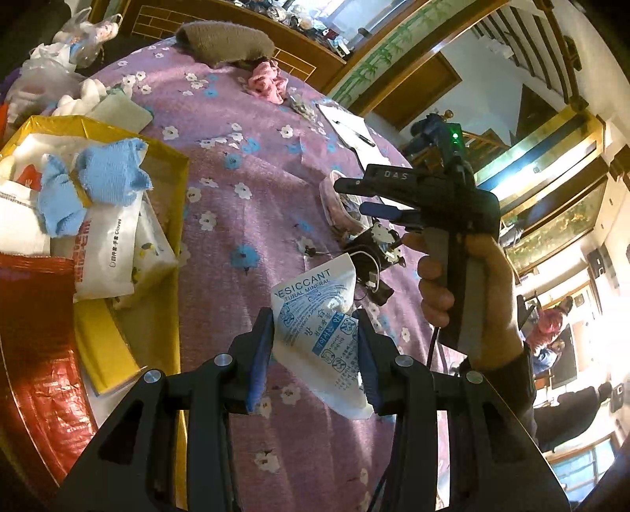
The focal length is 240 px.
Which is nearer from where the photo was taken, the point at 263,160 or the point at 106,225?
the point at 106,225

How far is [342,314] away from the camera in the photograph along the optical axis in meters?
0.114

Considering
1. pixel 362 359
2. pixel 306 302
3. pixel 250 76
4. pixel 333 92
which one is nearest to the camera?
pixel 362 359

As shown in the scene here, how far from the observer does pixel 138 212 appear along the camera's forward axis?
0.388 ft

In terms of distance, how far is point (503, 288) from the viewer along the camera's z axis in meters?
0.149

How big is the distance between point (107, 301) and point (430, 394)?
6.80 inches

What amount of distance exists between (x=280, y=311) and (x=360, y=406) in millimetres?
63

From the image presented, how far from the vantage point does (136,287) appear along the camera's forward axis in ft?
0.378

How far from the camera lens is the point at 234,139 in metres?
0.282

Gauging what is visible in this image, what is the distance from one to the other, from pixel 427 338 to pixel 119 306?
1.326ft

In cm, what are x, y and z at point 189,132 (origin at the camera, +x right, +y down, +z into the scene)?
(-15.4, -15.7, 24.8)

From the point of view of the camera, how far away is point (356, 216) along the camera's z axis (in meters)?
0.323

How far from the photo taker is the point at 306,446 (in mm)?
165

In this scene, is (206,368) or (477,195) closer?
(206,368)

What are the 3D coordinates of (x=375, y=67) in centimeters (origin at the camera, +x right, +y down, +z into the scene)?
(35.2, -105.9, 101.5)

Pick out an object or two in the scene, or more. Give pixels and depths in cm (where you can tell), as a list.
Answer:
- red lid (35, 335)
- white desiccant packet (315, 315): 11.3 cm
- yellow box (117, 131)
- purple flowered tablecloth (236, 196): 24.9 cm
- blue cloth (98, 181)

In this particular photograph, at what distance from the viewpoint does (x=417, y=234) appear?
0.743 feet

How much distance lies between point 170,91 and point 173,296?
32.4 cm
